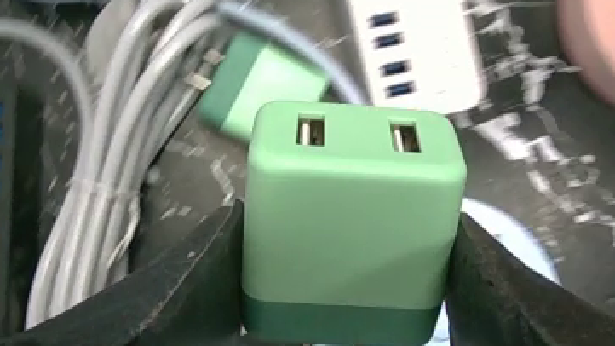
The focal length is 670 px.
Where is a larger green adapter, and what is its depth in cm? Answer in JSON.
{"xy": [353, 188], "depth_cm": 11.8}
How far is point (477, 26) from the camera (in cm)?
32.4
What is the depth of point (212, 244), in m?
0.118
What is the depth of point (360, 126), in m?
0.127
